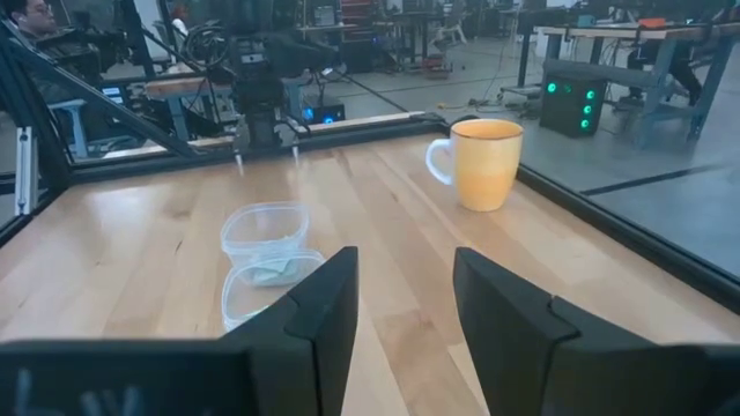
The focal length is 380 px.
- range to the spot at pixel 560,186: 0.520 metres
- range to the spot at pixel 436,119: 0.851 metres
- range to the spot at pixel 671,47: 3.160 metres
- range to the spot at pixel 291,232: 0.427 metres
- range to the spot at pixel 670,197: 2.533 metres
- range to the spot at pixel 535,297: 0.073 metres
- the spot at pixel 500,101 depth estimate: 4.714 metres
